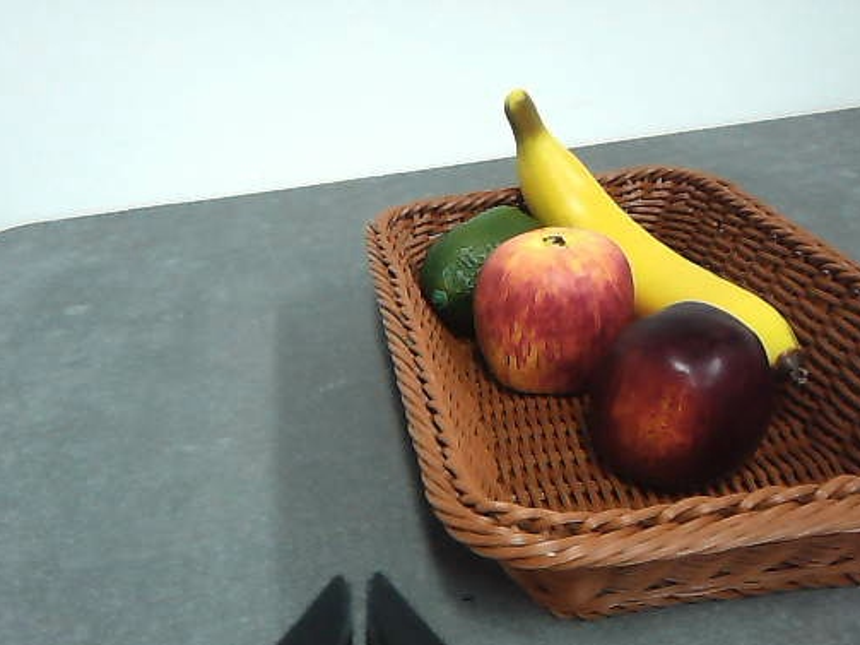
Q: Find the distance between the red-orange fruit and the camera. Answer in inches. Reply in plain English.
A: The camera is 12.6 inches from the red-orange fruit.
Q: Check whether the width of the plum is under 1.4 inches. Write 1 for yes and 0 for no.
A: 0
Q: In this image, which is closer: the plum or the wicker basket? Reply in plain English.
A: The wicker basket is nearer.
